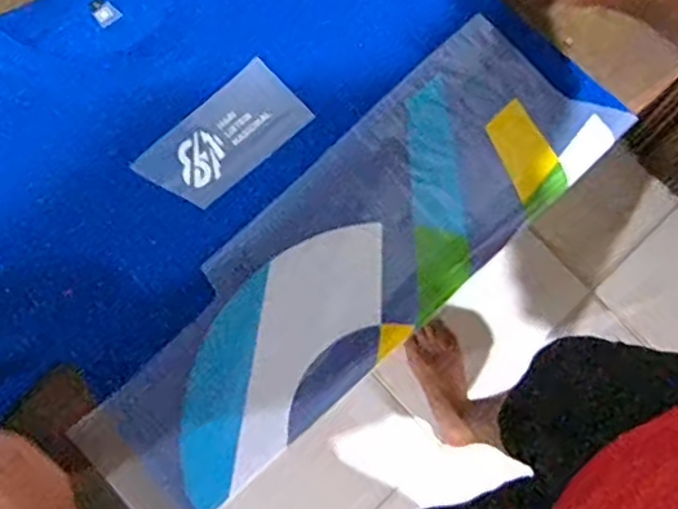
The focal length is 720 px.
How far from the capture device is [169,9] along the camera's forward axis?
60.7cm

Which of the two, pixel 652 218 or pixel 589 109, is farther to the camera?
pixel 652 218

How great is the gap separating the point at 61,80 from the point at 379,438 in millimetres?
943

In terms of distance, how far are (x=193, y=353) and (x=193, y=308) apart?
0.114 feet

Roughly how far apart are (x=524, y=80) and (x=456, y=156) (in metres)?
0.089

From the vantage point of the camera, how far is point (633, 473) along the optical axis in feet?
1.717

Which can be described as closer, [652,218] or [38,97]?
[38,97]

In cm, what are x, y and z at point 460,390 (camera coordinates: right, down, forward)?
(21.3, 23.5, 129.6)

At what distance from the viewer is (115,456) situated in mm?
549

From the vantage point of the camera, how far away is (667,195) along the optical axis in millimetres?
1378

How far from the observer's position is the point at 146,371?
0.560 metres

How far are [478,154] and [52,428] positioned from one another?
392mm

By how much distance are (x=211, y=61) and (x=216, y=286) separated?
192 millimetres

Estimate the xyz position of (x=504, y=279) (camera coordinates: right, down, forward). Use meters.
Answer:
(0.307, 0.043, 1.357)

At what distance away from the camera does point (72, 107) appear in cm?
59.5

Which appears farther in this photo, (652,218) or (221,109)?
(652,218)

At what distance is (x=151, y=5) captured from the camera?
60.7 centimetres

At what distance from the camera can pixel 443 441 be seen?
1333mm

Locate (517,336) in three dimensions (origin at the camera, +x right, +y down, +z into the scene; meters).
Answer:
(0.322, 0.144, 1.325)

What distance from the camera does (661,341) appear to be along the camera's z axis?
1.354 meters

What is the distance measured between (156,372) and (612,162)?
1.088m
